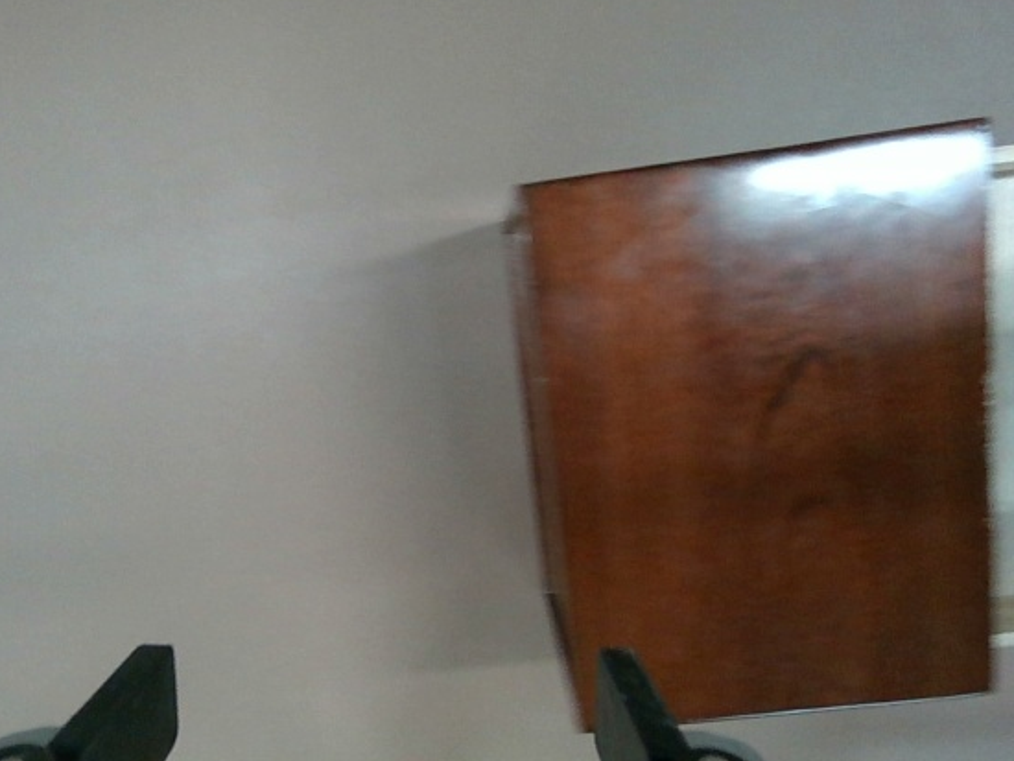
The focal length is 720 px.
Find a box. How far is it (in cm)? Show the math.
Location: (766, 428)
Edge pixels: (744, 154), (800, 708)
Span in the image = sqrt((800 - 744)**2 + (708 - 154)**2) = 557 px
Real span ~ 33.8 cm
Depth = focal length * real span / span in the image = 720 * 33.8 / 557 = 43.7 cm
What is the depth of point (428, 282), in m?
0.624
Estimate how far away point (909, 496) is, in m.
0.420
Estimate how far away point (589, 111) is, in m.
0.593
